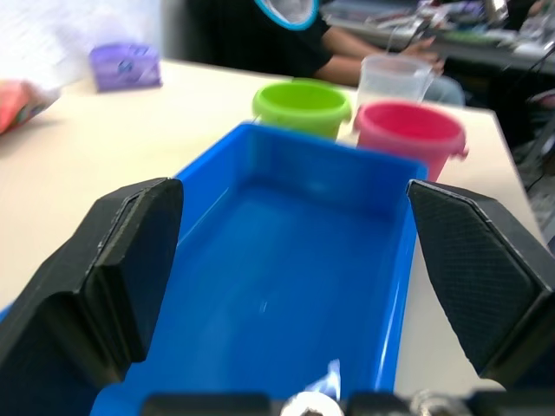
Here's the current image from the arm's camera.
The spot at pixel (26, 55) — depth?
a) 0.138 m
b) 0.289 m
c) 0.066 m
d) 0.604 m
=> d
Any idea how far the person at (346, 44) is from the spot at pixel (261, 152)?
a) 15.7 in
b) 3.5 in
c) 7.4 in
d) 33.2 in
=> d
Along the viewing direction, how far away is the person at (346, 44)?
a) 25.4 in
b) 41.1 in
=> b
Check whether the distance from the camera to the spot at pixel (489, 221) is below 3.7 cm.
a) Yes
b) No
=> b
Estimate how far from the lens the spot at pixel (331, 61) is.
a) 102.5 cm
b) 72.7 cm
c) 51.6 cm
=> a
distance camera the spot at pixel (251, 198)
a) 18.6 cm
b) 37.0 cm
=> b
